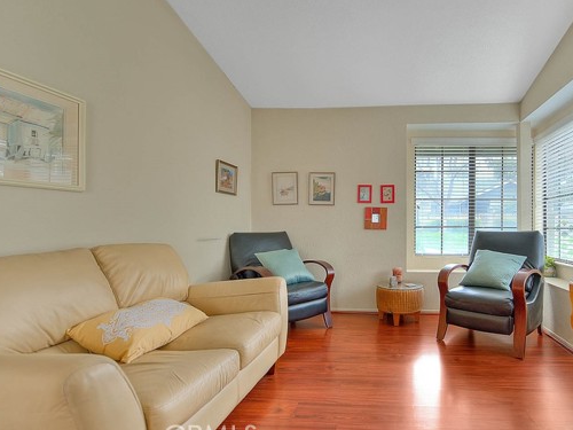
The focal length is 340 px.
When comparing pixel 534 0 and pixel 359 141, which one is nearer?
pixel 534 0

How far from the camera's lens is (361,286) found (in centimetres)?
406

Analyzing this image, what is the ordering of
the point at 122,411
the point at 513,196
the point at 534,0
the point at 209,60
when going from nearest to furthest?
the point at 122,411 → the point at 534,0 → the point at 209,60 → the point at 513,196

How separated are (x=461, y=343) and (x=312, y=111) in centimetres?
299

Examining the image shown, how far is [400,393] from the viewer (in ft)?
6.92

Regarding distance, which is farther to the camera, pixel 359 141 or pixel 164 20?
pixel 359 141

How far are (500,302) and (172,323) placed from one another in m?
2.43

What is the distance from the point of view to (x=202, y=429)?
1.49 m

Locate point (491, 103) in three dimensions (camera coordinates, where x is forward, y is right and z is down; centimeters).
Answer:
(376, 239, -130)

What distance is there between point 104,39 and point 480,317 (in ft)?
11.0

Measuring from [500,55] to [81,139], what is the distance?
3429 mm

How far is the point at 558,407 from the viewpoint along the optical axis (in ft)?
6.18

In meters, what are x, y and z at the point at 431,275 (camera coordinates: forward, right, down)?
(3.88, 1.70, 0.71)

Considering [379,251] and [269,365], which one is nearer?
[269,365]

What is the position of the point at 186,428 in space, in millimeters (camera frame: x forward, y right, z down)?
(1378, -380, 820)

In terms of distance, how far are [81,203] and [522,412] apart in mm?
2737

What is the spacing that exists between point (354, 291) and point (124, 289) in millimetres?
2775

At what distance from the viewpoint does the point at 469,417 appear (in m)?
1.82

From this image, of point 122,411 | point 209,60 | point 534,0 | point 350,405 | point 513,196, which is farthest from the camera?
point 513,196

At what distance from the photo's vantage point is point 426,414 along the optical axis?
1.88m

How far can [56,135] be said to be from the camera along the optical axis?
1849 mm

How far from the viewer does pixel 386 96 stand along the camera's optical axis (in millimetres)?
3801

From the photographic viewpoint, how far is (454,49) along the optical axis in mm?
2976
